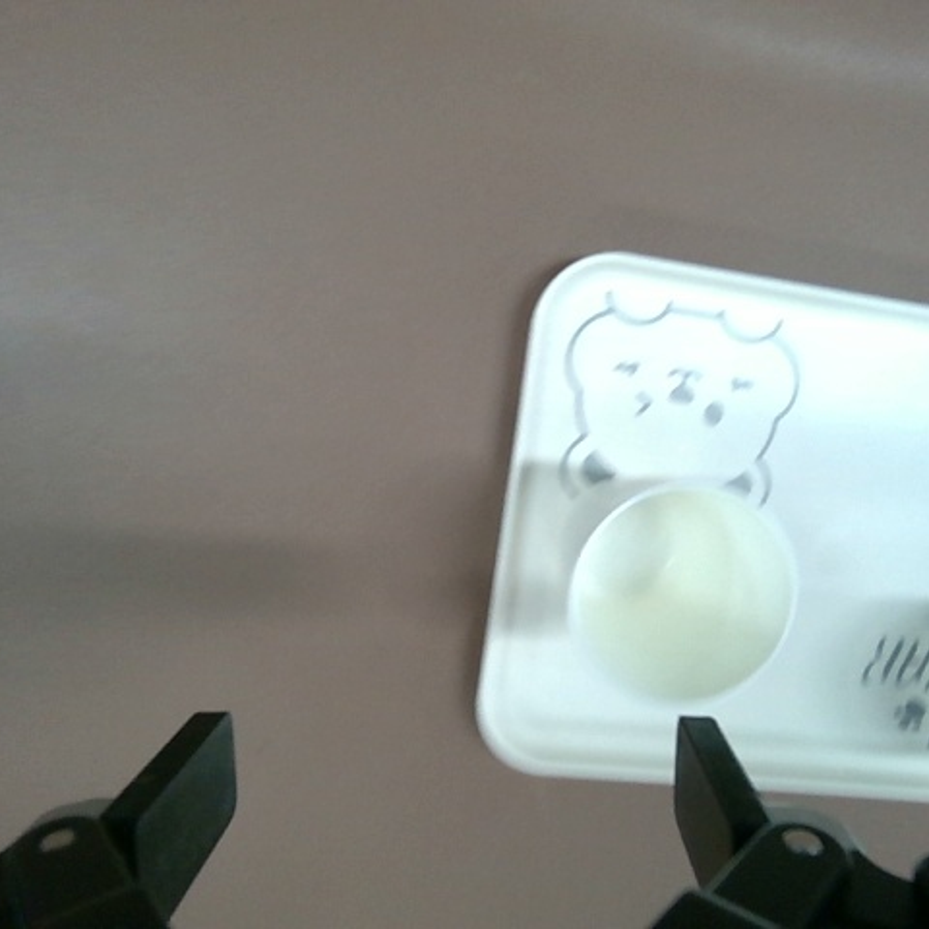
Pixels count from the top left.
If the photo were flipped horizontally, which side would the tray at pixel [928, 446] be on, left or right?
left
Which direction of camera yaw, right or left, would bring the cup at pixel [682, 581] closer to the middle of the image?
right
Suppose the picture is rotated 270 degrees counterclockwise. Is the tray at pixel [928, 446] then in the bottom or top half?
bottom
